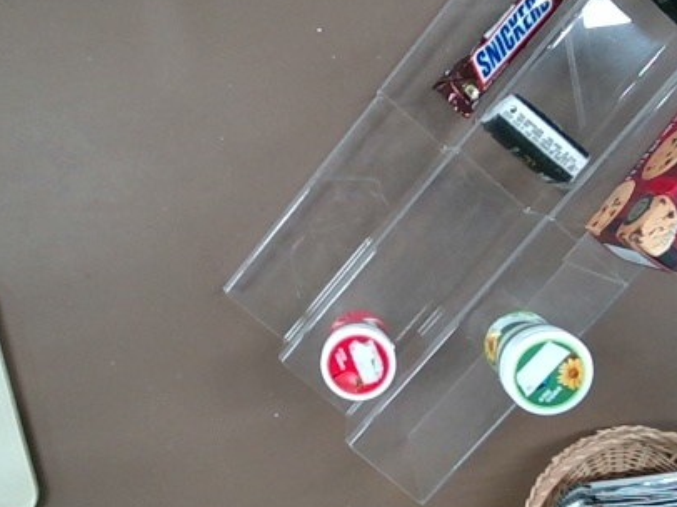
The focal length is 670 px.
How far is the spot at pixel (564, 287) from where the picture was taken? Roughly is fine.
53 cm

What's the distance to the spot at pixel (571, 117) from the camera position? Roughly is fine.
60 cm

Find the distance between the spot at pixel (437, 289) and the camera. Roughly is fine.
62 cm

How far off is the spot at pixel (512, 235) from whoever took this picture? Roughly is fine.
61 cm

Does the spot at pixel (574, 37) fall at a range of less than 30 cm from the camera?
nope

